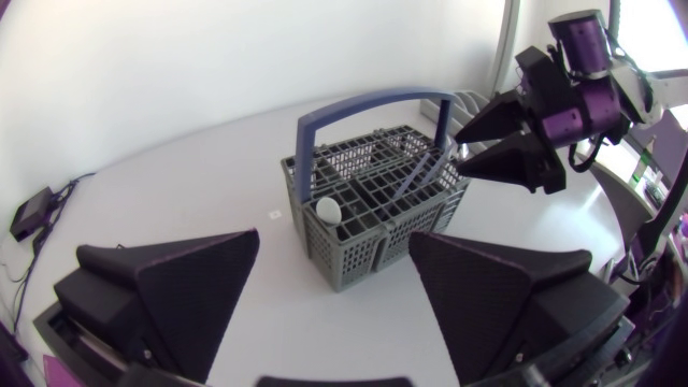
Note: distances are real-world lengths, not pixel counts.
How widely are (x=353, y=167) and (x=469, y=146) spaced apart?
400 millimetres

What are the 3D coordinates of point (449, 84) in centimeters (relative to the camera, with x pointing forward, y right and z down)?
(102.9, 56.2, -44.2)

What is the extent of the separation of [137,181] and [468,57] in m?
1.391

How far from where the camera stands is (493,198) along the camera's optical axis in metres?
0.420

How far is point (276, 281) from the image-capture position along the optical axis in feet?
0.985

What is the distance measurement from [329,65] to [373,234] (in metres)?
0.621

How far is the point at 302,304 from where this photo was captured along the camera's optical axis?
276 mm

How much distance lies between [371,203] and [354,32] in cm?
62.7

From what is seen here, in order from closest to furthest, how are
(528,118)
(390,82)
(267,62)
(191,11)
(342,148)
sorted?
(528,118)
(342,148)
(191,11)
(267,62)
(390,82)

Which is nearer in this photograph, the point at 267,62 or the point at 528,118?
the point at 528,118

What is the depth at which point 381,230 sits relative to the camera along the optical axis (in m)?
0.226

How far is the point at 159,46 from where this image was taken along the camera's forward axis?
421mm

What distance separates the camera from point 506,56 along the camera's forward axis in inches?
28.49

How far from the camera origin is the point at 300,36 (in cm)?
59.8

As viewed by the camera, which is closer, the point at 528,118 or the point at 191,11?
the point at 528,118

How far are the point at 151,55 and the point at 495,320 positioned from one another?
0.703 m

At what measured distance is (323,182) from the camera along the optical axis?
0.275 meters

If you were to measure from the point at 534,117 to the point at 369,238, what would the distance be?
20.5cm

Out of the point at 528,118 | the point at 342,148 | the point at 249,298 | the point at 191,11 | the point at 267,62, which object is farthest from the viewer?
the point at 267,62

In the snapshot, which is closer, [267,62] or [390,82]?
[267,62]

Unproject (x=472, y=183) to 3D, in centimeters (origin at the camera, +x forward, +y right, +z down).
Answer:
(45.6, 29.2, 1.6)

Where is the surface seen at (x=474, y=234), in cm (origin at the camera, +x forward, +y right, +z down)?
(35.6, 23.9, 10.1)

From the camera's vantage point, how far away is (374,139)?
0.347m
